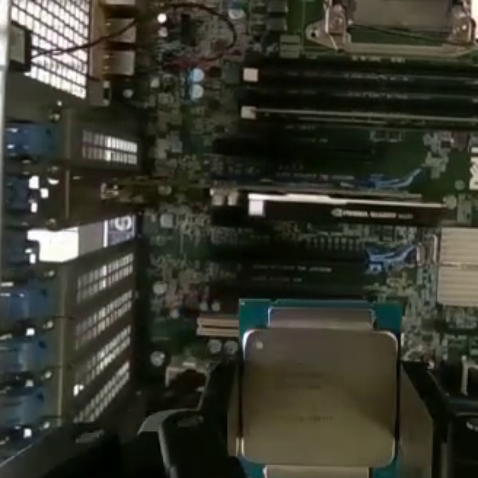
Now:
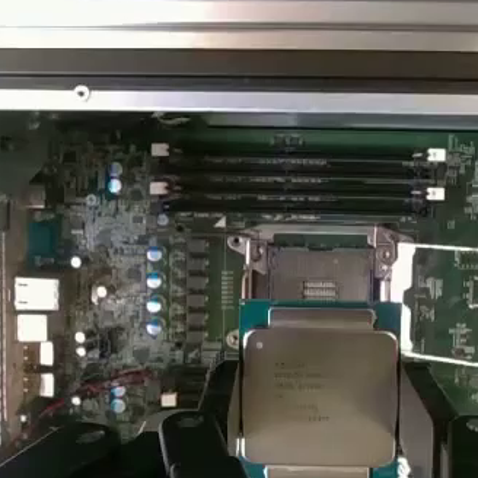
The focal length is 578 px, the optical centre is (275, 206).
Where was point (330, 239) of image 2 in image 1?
out of view
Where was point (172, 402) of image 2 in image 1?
[255, 76]
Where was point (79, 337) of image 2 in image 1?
[161, 18]
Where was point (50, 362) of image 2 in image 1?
[131, 40]
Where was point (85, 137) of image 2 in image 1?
out of view
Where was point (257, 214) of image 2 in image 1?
out of view
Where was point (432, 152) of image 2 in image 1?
out of view
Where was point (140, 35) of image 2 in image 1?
out of view
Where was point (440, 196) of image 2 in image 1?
out of view
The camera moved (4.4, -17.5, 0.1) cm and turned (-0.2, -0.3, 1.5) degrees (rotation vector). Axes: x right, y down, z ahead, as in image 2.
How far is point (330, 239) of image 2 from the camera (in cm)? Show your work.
In image 1: out of view, so can't triangulate
Depth ~ 32.1 cm
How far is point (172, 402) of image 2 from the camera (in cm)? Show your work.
In image 1: (255, 76)
Lens distortion: small
Without the rotation = (255, 76) rotated by (0.2, 0.3, -1.5) degrees = (255, 74)
Parallax in y = 74 - 402 = -328 px
Pixels from centre = 74 - 206 = -132 px
Depth = (focal length * move down - pixels from centre * move ahead) / parallax = (578 * (-17.5) - (-132) * 0.1) / (-328) = (-10115 - (-13.2)) / (-328) = -10101.8 / (-328) = 30.8 cm
